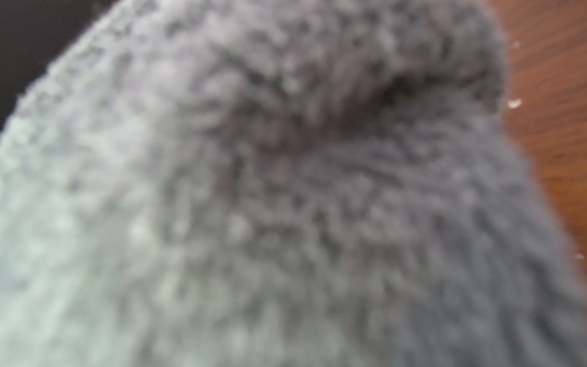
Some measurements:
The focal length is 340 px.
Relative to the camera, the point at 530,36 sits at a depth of 3.9 inches.
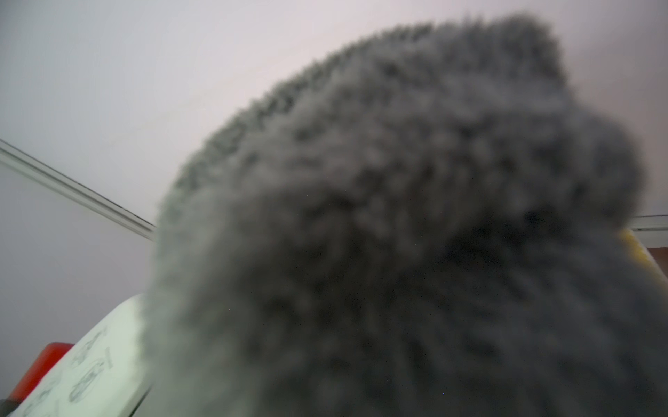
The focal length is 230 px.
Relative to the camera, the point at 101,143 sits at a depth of 18.7 inches.
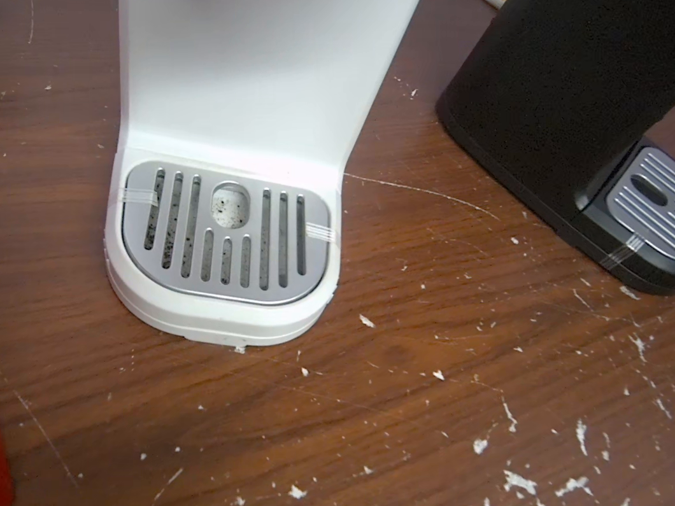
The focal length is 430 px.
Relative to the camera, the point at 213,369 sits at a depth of 7.4 inches.
